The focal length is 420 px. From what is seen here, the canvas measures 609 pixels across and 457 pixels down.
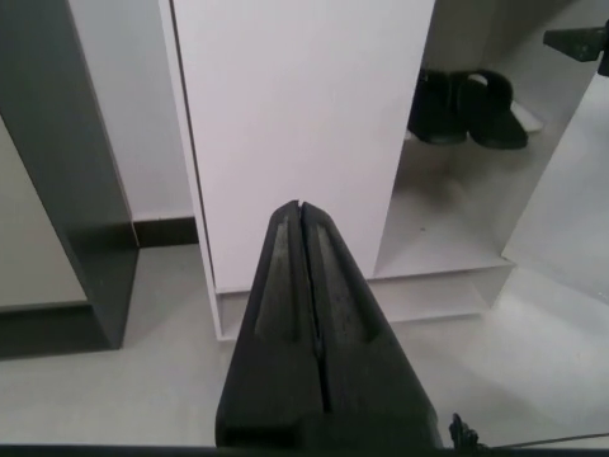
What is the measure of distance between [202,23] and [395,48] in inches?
8.32

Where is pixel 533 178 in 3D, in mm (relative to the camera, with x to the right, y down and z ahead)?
(350, -76, 662)

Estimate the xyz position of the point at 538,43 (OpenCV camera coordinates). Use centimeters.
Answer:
(35.4, -28.0, 65.4)

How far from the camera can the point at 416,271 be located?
729 millimetres

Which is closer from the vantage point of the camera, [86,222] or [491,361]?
[86,222]

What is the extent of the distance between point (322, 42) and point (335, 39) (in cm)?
1.4

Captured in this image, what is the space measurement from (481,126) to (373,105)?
0.19 metres

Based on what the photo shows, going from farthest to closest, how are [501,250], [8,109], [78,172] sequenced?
[501,250], [78,172], [8,109]

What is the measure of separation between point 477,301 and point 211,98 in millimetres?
662

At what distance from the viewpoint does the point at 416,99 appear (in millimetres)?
640

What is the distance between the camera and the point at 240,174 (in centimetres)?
52.6

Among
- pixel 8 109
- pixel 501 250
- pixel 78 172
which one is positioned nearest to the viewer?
pixel 8 109

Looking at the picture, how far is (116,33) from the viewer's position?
65.6cm

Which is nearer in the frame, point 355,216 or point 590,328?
point 355,216

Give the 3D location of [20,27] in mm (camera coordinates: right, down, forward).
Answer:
(-327, -233, 442)

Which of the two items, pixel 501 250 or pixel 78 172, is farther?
pixel 501 250

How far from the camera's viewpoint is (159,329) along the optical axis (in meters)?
0.76

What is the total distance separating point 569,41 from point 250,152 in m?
0.34

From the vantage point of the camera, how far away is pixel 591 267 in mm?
671

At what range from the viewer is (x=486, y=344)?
0.81 m

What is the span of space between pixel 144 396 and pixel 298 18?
0.62 metres

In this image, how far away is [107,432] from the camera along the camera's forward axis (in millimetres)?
616

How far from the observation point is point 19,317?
692 mm
